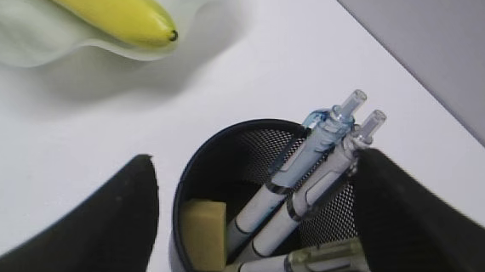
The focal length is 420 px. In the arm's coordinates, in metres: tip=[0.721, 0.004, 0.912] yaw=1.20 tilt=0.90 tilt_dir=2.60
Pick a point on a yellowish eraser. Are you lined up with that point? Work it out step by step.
Yellowish eraser: pixel (203, 233)
Spot straight below the gripper: (221, 226)
Offset right in the picture ≈ -0.007 m
Offset up in the picture ≈ -0.003 m
Picture right, in the arm's axes = (cos(yaw), sin(yaw)) = (cos(1.20), sin(1.20)) = (0.362, 0.932)
Picture up, in the arm's axes = (-sin(yaw), cos(yaw)) = (-0.932, 0.362)
Move = offset right · picture right + offset up · picture up = -0.007 · (0.362, 0.932) + (-0.003) · (-0.932, 0.362) = (0.000, -0.008) m
New position = tip + move = (0.721, 0.004) + (0.000, -0.008) = (0.721, -0.004) m
Length of the move = √(0.000² + (-0.008)²) = 0.008 m
Lined up (within 0.02 m)? 0.008 < 0.02, so yes
